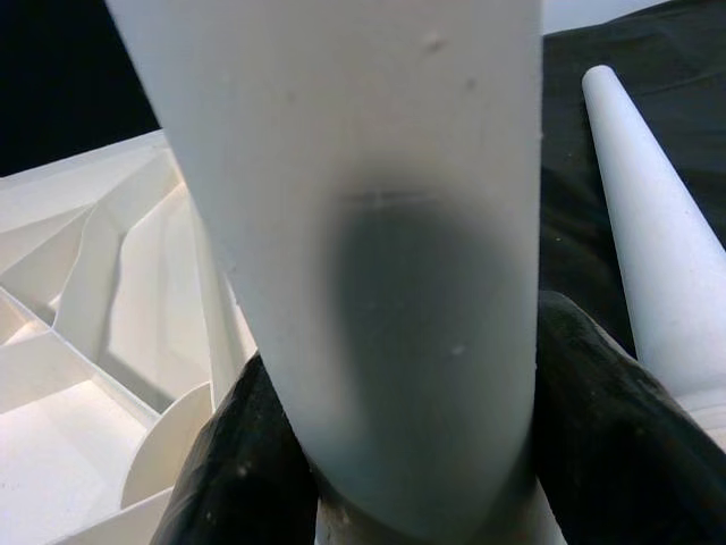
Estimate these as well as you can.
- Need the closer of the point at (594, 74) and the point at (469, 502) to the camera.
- The point at (469, 502) is closest.
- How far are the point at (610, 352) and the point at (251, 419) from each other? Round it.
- Close to 0.05 meters.
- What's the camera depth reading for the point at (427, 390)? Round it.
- It's 0.05 meters away.
